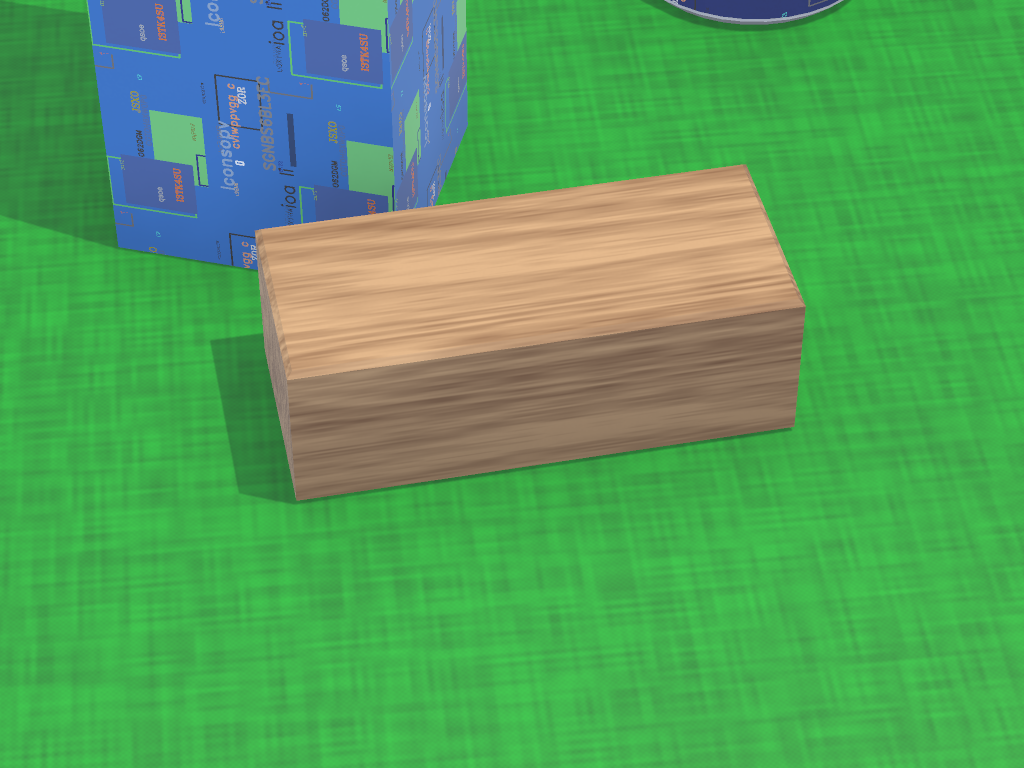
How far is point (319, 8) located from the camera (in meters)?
0.664

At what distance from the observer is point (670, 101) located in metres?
0.779

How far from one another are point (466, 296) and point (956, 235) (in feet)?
0.498

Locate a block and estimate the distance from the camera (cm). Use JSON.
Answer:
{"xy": [528, 330], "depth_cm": 64.9}

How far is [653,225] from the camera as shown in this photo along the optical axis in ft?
2.217

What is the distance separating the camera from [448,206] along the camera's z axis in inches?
26.81

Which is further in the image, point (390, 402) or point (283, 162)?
point (283, 162)

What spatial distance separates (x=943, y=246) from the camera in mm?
735

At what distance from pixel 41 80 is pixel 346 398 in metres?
0.190

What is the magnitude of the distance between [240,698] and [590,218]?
145 mm

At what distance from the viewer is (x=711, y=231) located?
2.212 ft

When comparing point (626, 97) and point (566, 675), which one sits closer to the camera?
point (566, 675)

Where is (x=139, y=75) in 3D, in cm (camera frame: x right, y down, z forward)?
(-9.2, -7.6, 69.2)

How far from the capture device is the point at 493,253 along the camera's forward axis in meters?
0.669

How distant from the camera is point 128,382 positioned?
27.48 inches

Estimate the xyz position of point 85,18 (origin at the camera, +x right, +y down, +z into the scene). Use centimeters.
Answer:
(-12.3, -10.5, 80.7)

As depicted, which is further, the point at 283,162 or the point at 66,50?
the point at 66,50
